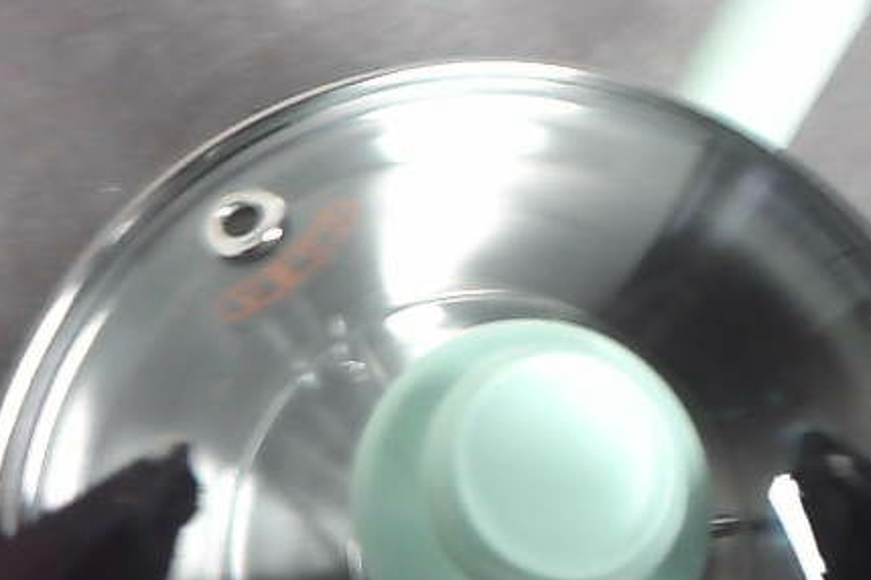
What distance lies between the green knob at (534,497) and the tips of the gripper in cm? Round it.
2 cm
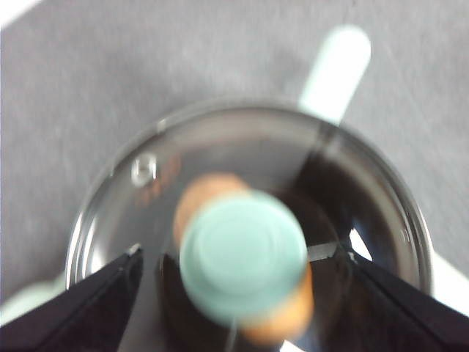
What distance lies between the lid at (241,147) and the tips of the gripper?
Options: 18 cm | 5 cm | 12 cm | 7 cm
7 cm
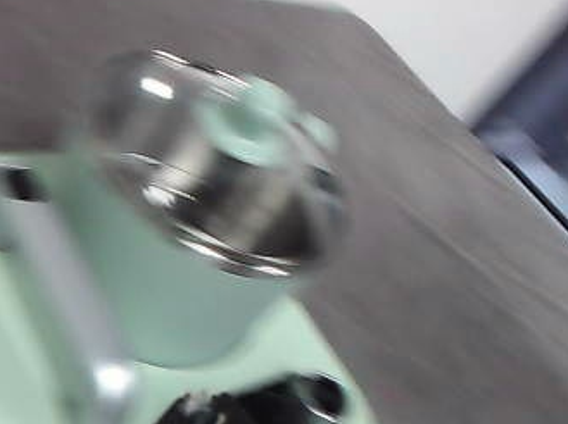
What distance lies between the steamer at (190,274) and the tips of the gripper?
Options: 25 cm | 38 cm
25 cm
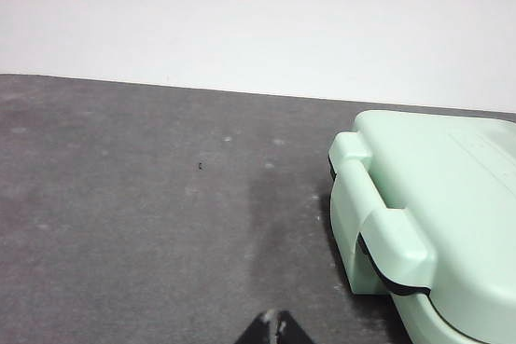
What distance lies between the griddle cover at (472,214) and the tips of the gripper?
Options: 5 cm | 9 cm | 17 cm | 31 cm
17 cm
